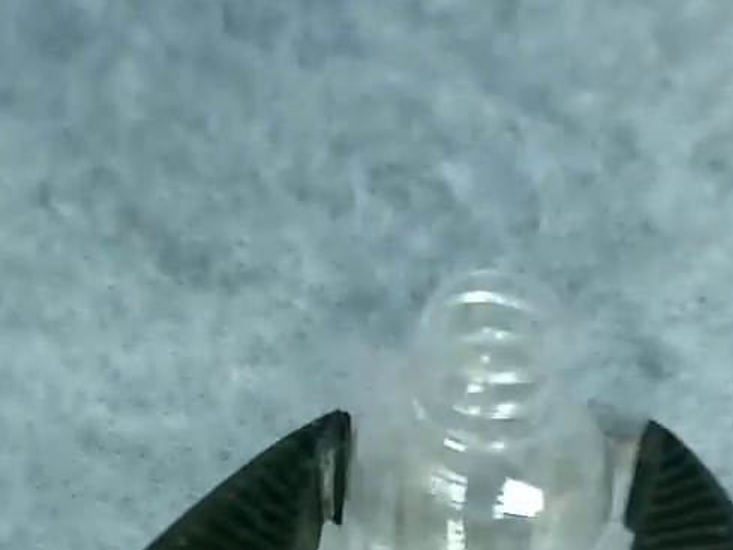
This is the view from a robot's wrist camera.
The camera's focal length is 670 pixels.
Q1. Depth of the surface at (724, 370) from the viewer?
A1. 10.8 cm

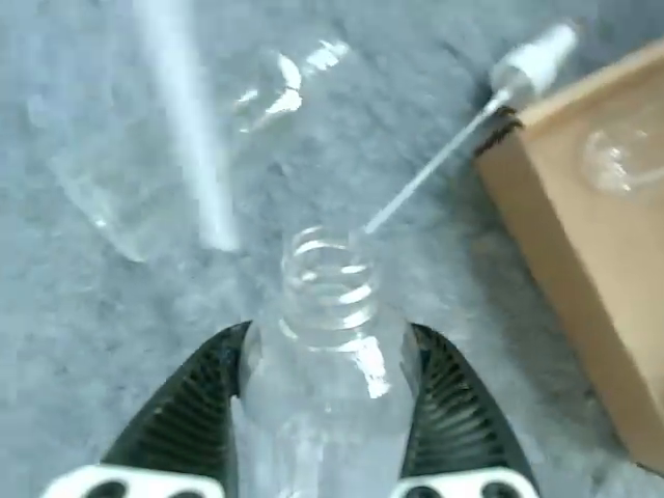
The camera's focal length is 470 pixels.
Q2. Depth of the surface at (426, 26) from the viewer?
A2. 21.2 cm

